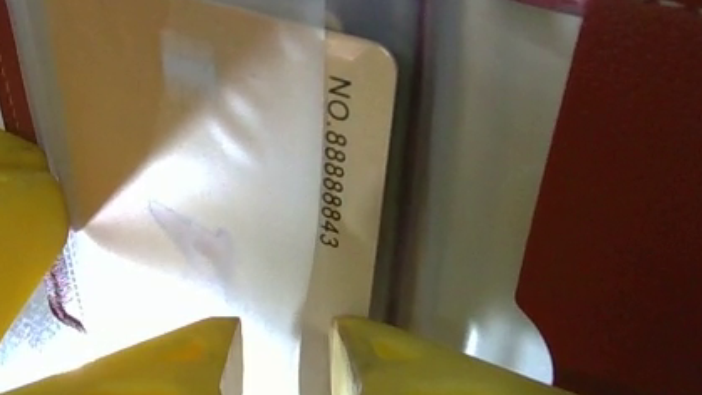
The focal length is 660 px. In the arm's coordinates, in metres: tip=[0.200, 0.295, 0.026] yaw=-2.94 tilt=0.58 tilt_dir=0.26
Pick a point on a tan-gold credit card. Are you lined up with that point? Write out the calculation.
Tan-gold credit card: at (176, 106)
Where the gripper would land: (301, 336)
Offset right in the image ≈ -0.021 m
Offset up in the image ≈ 0.032 m
Image right, in the arm's axes = (cos(yaw), sin(yaw)) = (cos(-2.94), sin(-2.94)) = (-0.980, -0.200)
Image up, in the arm's axes = (-sin(yaw), cos(yaw)) = (0.200, -0.980)
Move = offset right * image right + offset up * image up = -0.021 * (-0.980, -0.200) + 0.032 * (0.200, -0.980) = (0.027, -0.027) m
Target = tip + move = (0.200, 0.295) + (0.027, -0.027) = (0.227, 0.268) m
Length of the move = sqrt(0.027^2 + (-0.027)^2) = 0.038 m
Lined up (within 0.02 m)? 0.038 >= 0.02, so no
